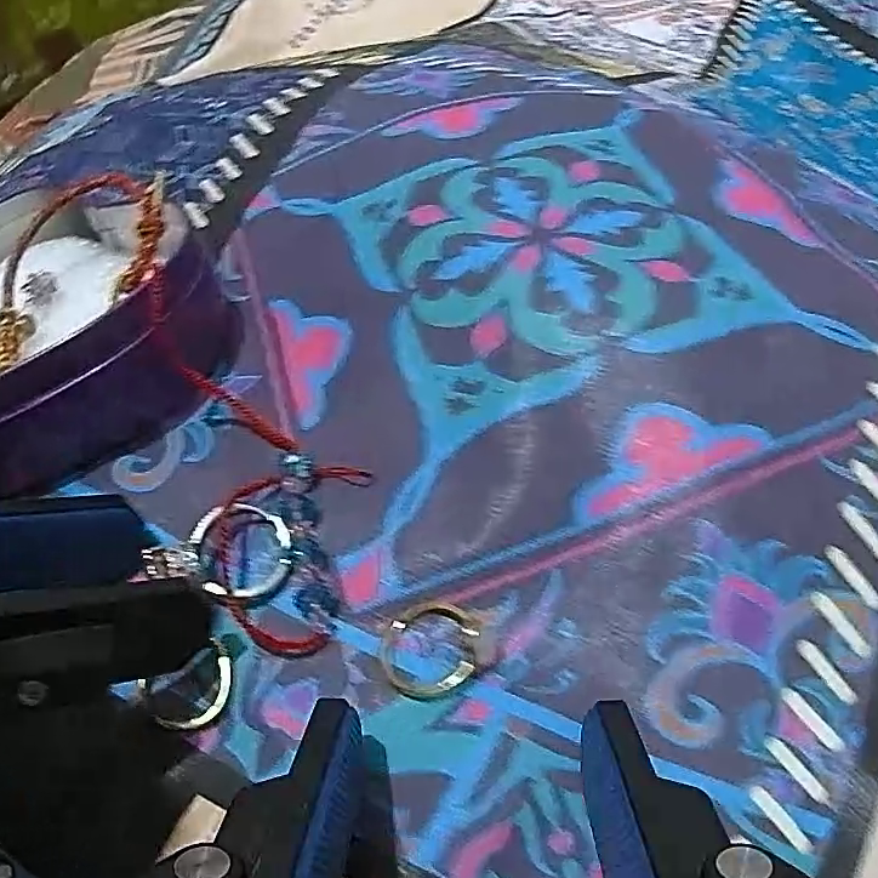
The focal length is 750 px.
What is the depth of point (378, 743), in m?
0.13
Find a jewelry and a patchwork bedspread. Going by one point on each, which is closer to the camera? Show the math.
Jewelry: pixel (408, 621), depth: about 14.2 cm
Patchwork bedspread: pixel (711, 250), depth: about 16.4 cm
Depths: 14.2 < 16.4
Closer: jewelry
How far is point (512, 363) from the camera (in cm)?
15.8
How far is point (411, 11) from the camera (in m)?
0.43
